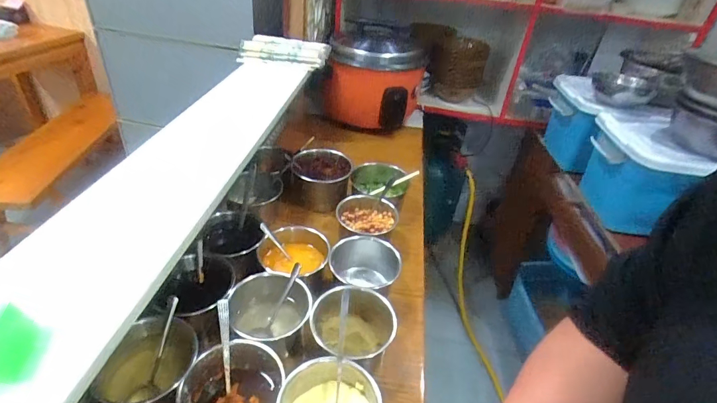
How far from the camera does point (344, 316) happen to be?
58.9cm

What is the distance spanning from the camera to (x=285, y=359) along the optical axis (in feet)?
2.101

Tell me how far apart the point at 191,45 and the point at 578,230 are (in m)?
1.438

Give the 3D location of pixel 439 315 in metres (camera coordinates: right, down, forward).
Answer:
(0.336, 0.473, 1.623)

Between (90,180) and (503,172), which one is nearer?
(503,172)

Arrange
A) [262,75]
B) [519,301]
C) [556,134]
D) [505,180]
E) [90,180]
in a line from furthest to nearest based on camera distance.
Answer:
[90,180], [505,180], [519,301], [556,134], [262,75]

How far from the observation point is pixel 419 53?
1283mm

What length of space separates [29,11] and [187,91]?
1.098 m

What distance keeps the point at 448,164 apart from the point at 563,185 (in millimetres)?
457

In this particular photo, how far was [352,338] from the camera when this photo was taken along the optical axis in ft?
2.070

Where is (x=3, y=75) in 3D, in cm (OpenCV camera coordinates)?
(-177.4, -62.8, 196.0)

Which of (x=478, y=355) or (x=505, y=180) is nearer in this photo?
(x=478, y=355)

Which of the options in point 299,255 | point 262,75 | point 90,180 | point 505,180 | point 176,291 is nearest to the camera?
point 176,291

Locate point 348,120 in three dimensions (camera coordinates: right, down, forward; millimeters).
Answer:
(-31, -259, 1261)

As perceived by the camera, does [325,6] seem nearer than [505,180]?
Yes

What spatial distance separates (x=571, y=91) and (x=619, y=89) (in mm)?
126

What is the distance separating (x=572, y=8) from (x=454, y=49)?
1.234ft

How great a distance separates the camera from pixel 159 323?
0.588 m

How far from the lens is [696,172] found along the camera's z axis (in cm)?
87.5

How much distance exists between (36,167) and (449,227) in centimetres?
187.3

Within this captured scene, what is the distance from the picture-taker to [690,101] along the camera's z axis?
88.9 cm

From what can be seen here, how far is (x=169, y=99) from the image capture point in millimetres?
1565

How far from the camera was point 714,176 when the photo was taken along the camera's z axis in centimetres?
32.4
